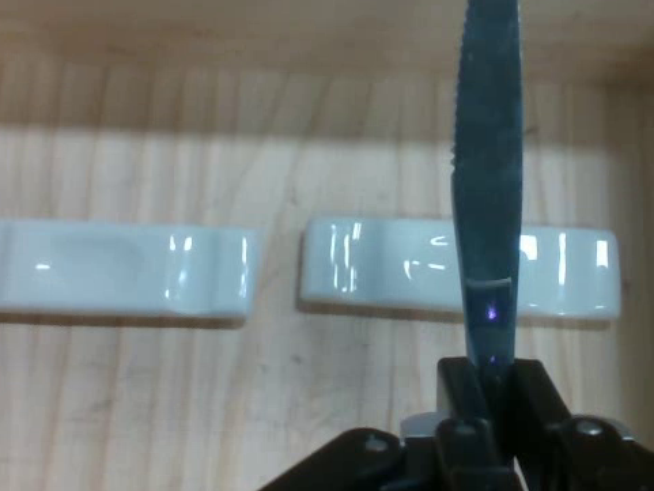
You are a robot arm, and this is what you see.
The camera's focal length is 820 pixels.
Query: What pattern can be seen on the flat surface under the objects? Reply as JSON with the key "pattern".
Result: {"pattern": "wood grain"}
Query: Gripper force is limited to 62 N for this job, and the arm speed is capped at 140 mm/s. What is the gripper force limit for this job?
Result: The gripper force limit is 62 N.
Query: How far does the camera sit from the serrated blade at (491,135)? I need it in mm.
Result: 174 mm.
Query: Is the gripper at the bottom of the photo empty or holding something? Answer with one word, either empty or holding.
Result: Holding
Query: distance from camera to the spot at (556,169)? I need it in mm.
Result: 306 mm.
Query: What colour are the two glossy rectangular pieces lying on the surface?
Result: White, slightly bluish
